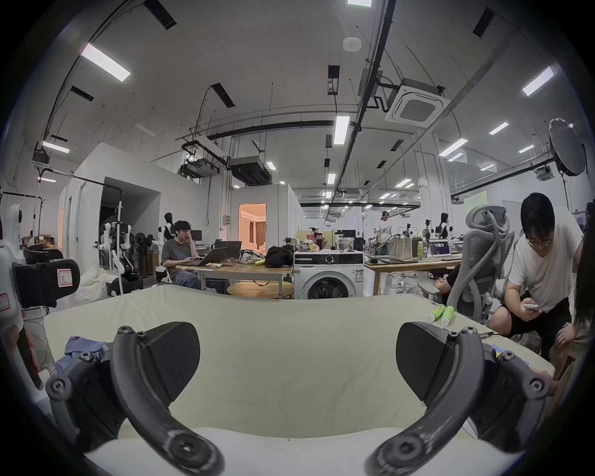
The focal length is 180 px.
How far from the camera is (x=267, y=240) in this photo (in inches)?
254.49

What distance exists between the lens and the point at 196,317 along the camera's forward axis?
71.6 centimetres

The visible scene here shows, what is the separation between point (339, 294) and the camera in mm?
1449

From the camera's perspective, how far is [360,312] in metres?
0.842

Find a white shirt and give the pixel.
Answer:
(541, 270)

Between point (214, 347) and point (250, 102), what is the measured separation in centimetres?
617.3

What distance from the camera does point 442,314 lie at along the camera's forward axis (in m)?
0.614

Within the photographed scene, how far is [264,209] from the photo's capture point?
667.7 centimetres

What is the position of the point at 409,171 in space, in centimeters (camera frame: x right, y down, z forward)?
(502.9, -299.2, 653.6)

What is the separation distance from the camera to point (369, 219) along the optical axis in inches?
307.97

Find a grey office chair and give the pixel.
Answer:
(480, 258)

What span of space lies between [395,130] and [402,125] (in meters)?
0.409

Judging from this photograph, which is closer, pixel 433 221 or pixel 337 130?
pixel 337 130

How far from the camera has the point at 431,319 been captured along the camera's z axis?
1.968 feet

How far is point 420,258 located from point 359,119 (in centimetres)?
346.3

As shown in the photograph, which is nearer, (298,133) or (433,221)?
(433,221)

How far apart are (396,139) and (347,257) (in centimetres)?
737.9

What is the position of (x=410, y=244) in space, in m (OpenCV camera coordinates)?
(0.996, 0.050, 1.349)

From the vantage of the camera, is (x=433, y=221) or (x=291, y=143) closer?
(x=433, y=221)
